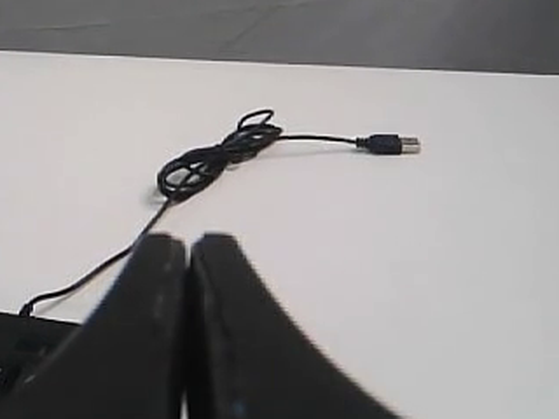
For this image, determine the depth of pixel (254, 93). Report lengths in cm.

approximately 64.8 cm

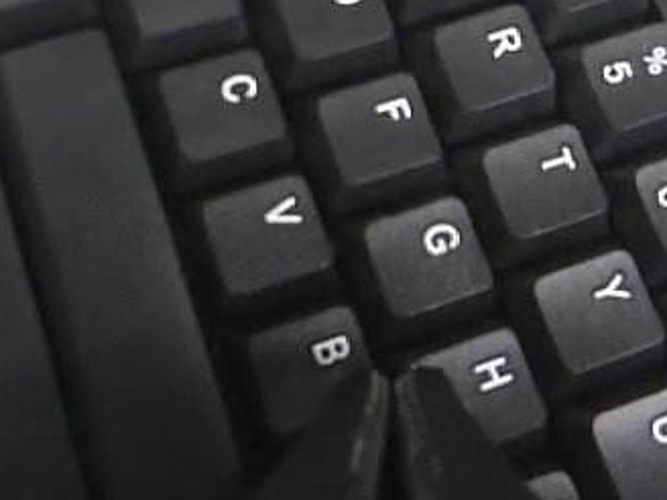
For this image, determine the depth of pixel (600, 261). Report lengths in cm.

approximately 13.2 cm

